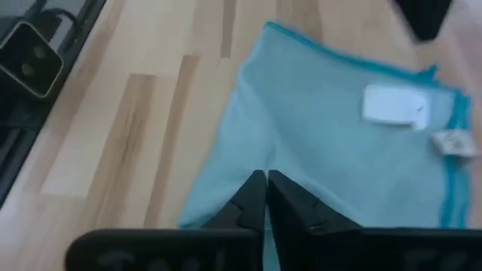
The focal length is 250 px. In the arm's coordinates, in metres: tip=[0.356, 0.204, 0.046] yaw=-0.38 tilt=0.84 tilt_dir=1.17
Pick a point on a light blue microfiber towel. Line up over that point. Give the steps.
Light blue microfiber towel: at (370, 165)
Going straight down, the gripper lands at: (256, 207)
Error right in the image ~ 0.086 m
Error up in the image ~ 0.030 m
Image right, in the arm's axes = (cos(yaw), sin(yaw)) = (cos(-0.38), sin(-0.38)) = (0.929, -0.371)
Image up, in the arm's axes = (-sin(yaw), cos(yaw)) = (0.371, 0.929)
Move = error right * image right + error up * image up = 0.086 * (0.929, -0.371) + 0.030 * (0.371, 0.929) = (0.091, -0.004) m
Target = tip + move = (0.356, 0.204) + (0.091, -0.004) = (0.447, 0.200) m
Distance to move = sqrt(0.091**2 + (-0.004)**2) = 0.091 m
Lined up before the move (within 0.02 m)? 0.091 >= 0.02, so no
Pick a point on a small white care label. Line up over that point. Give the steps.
Small white care label: at (395, 104)
Going straight down, the gripper lands at: (256, 207)
Error right in the image ~ 0.122 m
Error up in the image ~ 0.086 m
Image right, in the arm's axes = (cos(yaw), sin(yaw)) = (cos(-0.38), sin(-0.38)) = (0.929, -0.371)
Image up, in the arm's axes = (-sin(yaw), cos(yaw)) = (0.371, 0.929)
Move = error right * image right + error up * image up = 0.122 * (0.929, -0.371) + 0.086 * (0.371, 0.929) = (0.145, 0.035) m
Target = tip + move = (0.356, 0.204) + (0.145, 0.035) = (0.501, 0.239) m
Distance to move = sqrt(0.145**2 + 0.035**2) = 0.149 m
Lined up before the move (within 0.02 m)? 0.149 >= 0.02, so no
